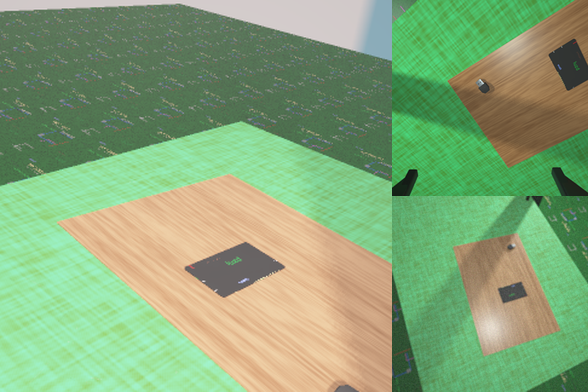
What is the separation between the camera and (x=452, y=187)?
1.510 feet

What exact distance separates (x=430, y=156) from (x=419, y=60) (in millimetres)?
217

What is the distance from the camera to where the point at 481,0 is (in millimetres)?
327

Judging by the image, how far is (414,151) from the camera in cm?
42.5

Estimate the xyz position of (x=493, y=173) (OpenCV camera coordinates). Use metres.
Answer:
(0.008, 0.178, 0.449)

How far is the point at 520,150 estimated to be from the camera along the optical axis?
0.43 meters

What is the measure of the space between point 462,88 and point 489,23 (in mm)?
132

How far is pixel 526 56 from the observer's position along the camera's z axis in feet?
1.18

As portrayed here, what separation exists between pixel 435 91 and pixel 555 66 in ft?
0.79

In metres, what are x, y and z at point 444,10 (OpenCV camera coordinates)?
(-0.080, -0.154, 0.331)

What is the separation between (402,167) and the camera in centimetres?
43.8

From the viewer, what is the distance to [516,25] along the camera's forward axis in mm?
342

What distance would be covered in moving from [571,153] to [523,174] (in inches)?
4.72

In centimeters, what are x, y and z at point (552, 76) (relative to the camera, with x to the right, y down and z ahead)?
(12.2, -4.1, 37.4)

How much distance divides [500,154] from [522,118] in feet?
0.33

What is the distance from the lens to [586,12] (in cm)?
33.8

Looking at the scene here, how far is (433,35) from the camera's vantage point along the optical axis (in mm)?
344

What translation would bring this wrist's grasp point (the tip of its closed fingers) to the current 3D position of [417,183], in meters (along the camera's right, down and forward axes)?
(-0.173, 0.151, 0.305)

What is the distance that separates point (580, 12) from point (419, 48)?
0.971ft
